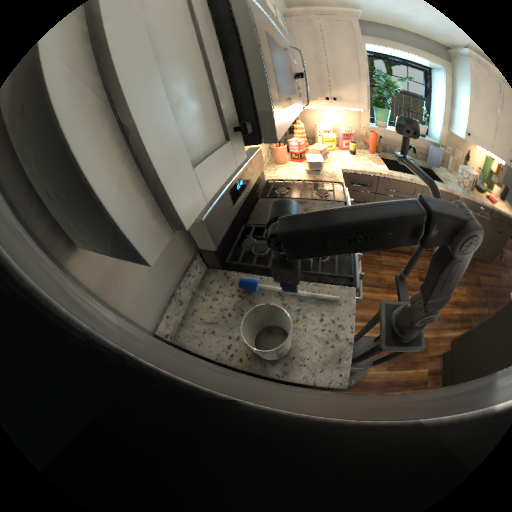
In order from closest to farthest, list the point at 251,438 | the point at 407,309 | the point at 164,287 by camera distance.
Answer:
the point at 251,438
the point at 407,309
the point at 164,287

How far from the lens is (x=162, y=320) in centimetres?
55.9

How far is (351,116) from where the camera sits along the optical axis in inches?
51.04

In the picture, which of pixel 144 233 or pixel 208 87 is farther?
pixel 208 87

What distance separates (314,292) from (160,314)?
1.837 feet

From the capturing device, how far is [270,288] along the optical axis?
0.654 m

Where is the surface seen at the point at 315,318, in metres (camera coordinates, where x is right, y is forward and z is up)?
(0.200, 0.574, -0.210)

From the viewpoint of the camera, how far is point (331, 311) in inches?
22.71

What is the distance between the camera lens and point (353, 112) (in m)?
1.255

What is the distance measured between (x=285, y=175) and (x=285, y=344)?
1.189m

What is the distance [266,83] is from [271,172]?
1169 millimetres

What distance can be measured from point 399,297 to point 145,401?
0.813 metres

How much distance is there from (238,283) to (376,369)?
4.313ft

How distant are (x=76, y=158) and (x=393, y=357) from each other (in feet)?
3.325

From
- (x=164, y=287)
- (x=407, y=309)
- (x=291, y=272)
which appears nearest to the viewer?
(x=291, y=272)

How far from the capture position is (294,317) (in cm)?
59.3

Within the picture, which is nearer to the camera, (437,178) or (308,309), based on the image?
(308,309)

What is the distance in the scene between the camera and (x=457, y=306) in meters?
1.048

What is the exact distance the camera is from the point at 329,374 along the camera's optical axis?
444 millimetres

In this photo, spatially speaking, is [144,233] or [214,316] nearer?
[144,233]

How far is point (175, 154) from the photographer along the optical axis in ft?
0.566

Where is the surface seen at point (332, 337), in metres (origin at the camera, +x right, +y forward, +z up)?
(0.246, 0.518, -0.262)

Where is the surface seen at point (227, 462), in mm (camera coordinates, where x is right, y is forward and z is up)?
(-12, 40, -84)
